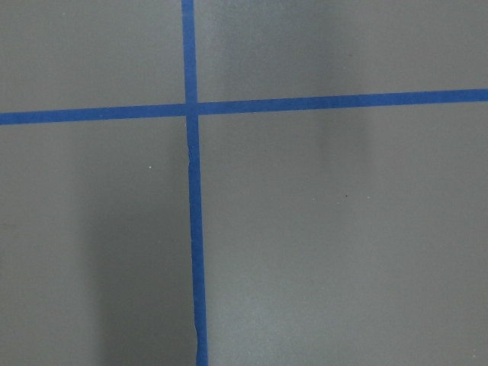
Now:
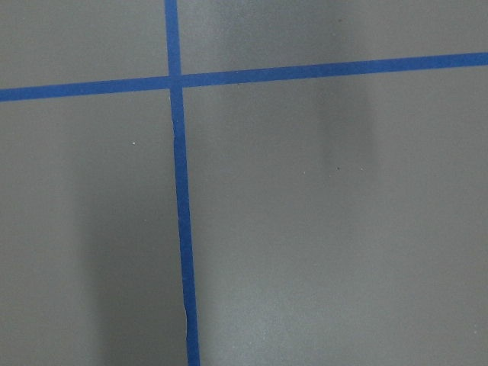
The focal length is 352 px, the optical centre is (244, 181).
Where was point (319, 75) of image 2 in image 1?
[329, 106]
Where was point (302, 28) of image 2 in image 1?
[313, 61]
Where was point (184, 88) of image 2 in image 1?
[200, 116]
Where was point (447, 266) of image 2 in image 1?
[447, 290]
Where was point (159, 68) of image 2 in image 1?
[177, 95]
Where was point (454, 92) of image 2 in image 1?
[456, 126]
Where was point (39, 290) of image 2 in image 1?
[54, 306]
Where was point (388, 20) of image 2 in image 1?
[395, 56]
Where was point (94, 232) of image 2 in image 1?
[109, 252]
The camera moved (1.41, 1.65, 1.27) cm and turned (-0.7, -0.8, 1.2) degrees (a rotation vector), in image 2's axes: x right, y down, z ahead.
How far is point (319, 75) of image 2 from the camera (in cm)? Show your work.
Match in image 1: (329, 106)
Lens distortion: small
Corrected for the turn = (329, 106) rotated by (0.7, 0.8, -1.2) degrees = (333, 99)
Disparity in y = 99 - 75 = 24 px
Pixels from centre = 99 - 181 = -82 px
Depth = (focal length * move down - pixels from centre * move ahead) / disparity = (352 * 1.65 - (-82) * 1.27) / 24 = (580.8 - (-104.14)) / 24 = 684.94 / 24 = 28.5 cm
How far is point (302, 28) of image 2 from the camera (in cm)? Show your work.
Match in image 1: (313, 61)
Lens distortion: small
Corrected for the turn = (313, 61) rotated by (0.7, 0.8, -1.2) degrees = (316, 54)
Disparity in y = 54 - 28 = 26 px
Pixels from centre = 54 - 181 = -127 px
Depth = (focal length * move down - pixels from centre * move ahead) / disparity = (352 * 1.65 - (-127) * 1.27) / 26 = (580.8 - (-161.29)) / 26 = 742.09 / 26 = 28.5 cm
